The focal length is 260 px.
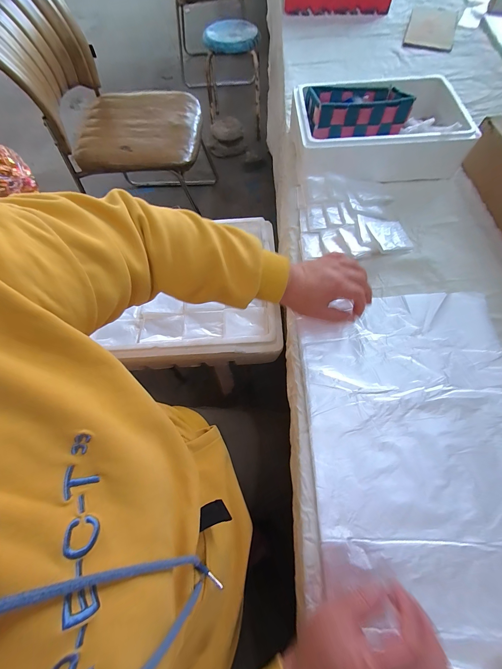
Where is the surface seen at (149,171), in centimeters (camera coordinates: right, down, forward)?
(-36.3, -58.3, 93.6)

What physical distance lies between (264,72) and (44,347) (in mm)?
2254

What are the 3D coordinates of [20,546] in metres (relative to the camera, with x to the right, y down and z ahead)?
(-0.119, 0.109, 0.134)

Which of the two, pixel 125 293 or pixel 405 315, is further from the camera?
pixel 405 315

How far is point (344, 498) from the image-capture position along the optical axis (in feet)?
1.121

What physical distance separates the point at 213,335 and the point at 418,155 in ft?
1.667

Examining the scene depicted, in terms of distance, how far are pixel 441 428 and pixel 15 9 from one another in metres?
1.472

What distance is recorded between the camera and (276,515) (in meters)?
0.555

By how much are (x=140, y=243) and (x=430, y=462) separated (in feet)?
1.486

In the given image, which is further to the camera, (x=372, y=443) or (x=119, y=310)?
(x=372, y=443)

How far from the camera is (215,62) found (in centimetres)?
145.7

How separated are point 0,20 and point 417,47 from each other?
1.154 m

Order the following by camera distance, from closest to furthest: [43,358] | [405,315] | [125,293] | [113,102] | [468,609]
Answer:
[43,358]
[125,293]
[468,609]
[405,315]
[113,102]

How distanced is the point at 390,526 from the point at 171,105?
1.345m

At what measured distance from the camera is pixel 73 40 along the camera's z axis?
33.12 inches

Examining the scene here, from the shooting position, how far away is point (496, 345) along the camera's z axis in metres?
0.402

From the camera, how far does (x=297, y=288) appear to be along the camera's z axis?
375mm

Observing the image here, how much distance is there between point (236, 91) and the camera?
5.163 feet

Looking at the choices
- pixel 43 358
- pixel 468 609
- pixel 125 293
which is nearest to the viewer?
pixel 43 358

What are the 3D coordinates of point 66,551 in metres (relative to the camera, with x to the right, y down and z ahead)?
(-0.109, 0.128, 0.154)

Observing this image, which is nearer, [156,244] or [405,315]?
[156,244]

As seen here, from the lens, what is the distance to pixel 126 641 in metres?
0.166

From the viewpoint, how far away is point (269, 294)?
1.210 feet
